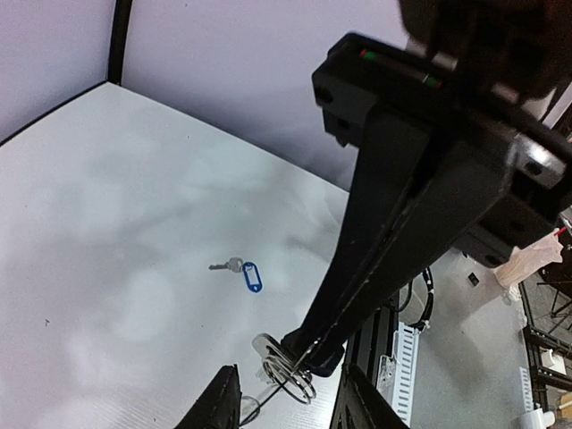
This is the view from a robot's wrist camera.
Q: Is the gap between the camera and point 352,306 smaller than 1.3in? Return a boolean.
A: False
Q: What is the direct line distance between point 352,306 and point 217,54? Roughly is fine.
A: About 26in
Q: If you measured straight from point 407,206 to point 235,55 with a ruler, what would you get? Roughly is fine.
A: About 25in
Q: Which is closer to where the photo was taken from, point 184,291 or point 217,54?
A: Point 184,291
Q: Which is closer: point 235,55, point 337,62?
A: Point 337,62
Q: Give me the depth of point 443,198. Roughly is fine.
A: About 3in
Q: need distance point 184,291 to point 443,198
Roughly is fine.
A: About 15in
